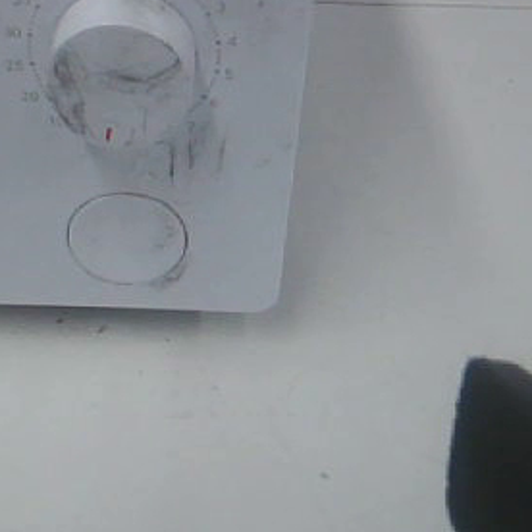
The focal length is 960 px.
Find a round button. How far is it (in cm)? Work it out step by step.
Position in the image: (126, 236)
Opposite edges: (68, 239), (187, 239)
Size in pixels = 187 - 68 = 119 px
Physical size ≈ 3.6 cm
Depth = focal length * physical size / size in pixels = 960 * 3.6 / 119 = 29.0 cm
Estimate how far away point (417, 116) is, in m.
0.430
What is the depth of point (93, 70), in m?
0.231
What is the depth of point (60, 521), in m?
0.263
